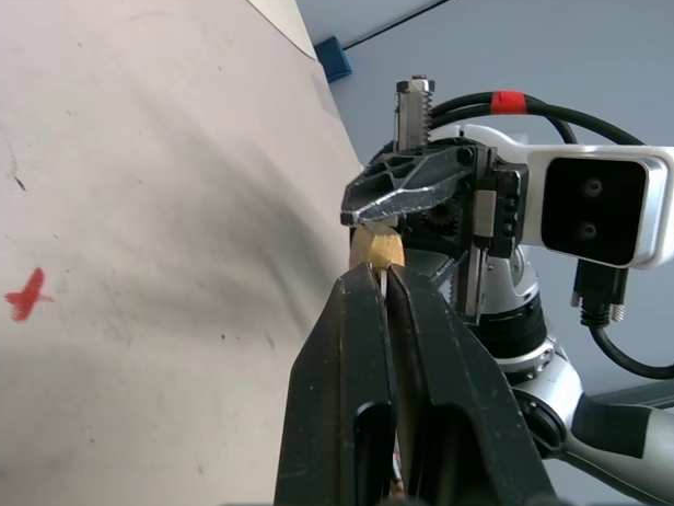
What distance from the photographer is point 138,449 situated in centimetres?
12.8

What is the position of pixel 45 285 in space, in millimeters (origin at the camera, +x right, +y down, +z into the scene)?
(-83, 9, 122)

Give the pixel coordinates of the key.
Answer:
(381,283)

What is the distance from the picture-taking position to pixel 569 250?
6.75 inches

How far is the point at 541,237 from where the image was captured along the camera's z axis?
0.179 metres

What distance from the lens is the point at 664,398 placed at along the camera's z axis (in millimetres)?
831

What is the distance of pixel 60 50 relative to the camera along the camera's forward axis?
0.532 ft

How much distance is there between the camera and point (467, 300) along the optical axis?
0.618ft

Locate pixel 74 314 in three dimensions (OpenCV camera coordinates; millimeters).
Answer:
(-77, 18, 126)

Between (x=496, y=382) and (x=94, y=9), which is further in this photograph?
(x=94, y=9)

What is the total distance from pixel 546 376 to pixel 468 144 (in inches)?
8.43

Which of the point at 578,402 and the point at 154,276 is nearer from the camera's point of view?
the point at 154,276

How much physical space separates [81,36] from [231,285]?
0.404 ft

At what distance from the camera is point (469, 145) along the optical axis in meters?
0.171

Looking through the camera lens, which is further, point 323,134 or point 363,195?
point 323,134

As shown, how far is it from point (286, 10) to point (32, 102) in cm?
51.8

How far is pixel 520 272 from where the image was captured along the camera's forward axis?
0.276 meters

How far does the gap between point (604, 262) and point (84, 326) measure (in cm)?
18.2
